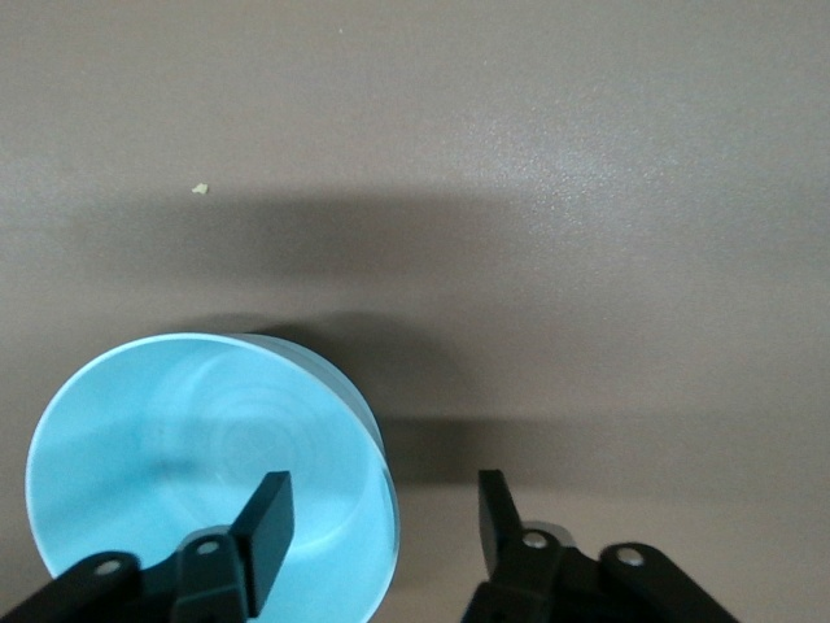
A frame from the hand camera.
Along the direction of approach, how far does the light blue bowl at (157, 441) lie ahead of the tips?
4.1 cm
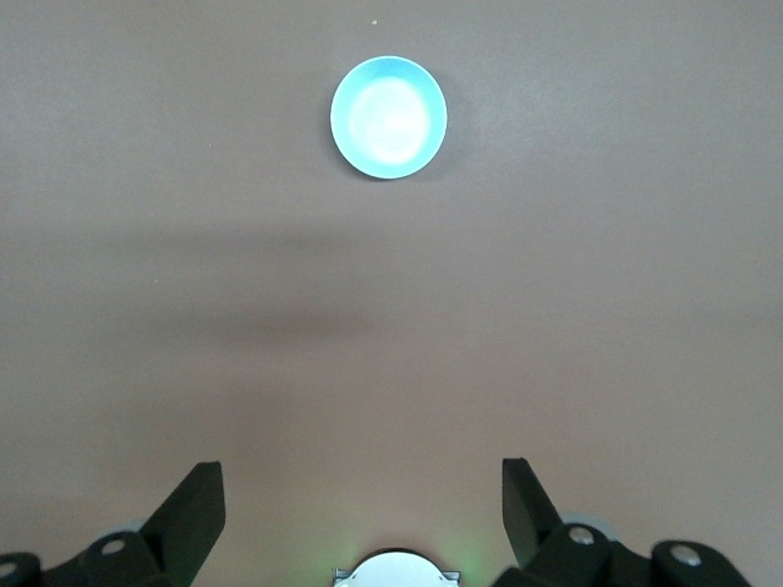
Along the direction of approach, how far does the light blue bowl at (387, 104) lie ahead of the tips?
38.6 cm
